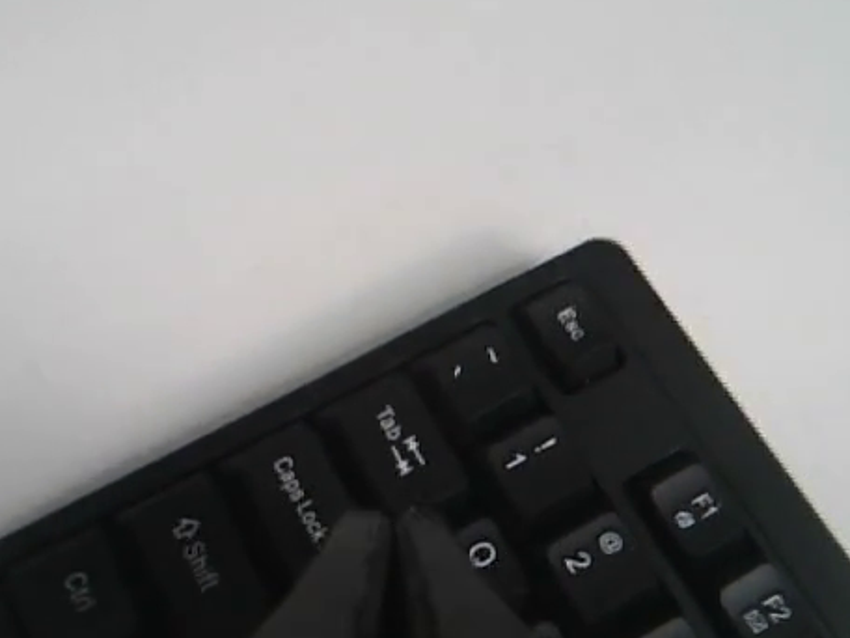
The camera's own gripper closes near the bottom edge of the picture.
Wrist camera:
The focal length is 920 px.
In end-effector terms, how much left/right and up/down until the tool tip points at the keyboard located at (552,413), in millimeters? Roughly 29mm to the right and 10mm up.
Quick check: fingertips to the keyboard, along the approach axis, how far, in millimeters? It's 46mm.
